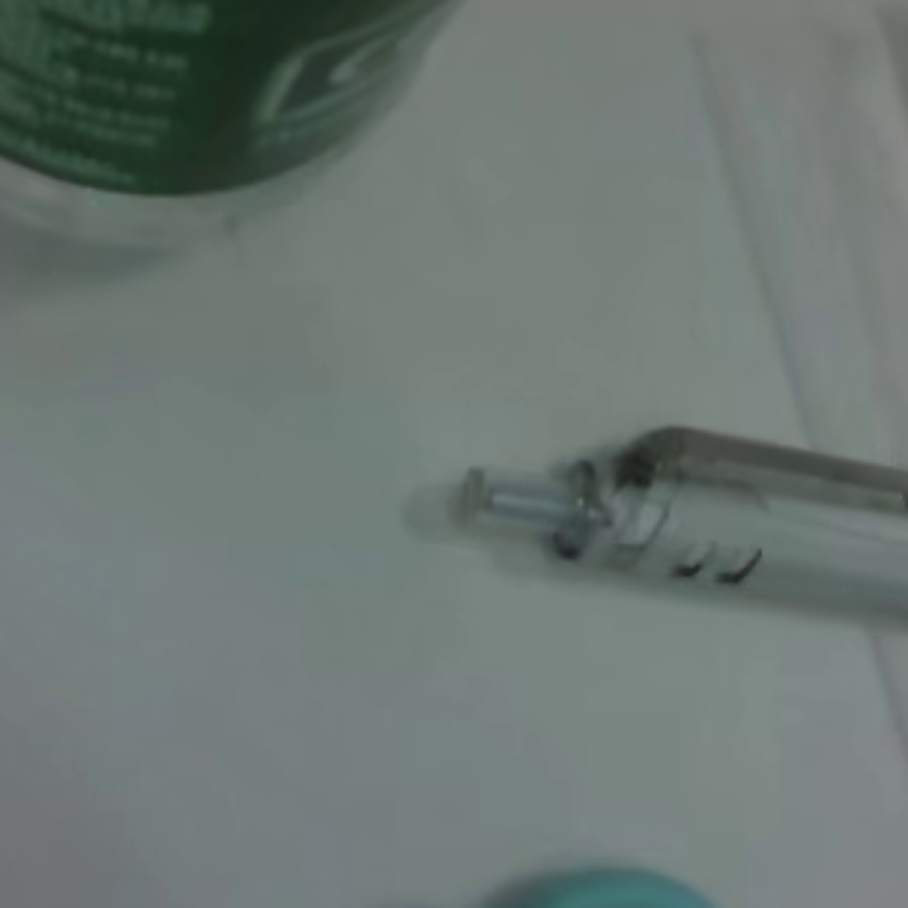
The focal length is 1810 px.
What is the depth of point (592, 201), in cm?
20.1
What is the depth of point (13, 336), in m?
0.189
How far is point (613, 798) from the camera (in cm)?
19.5
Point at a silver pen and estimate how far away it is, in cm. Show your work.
Location: (840, 542)
Edge pixels: (814, 610), (841, 457)
Apparent span = sqrt((841 - 814)^2 + (610 - 457)^2) = 155 px
Physical span: about 1.7 cm
Distance = focal length * physical span / apparent span = 1810 * 1.7 / 155 = 19.9 cm
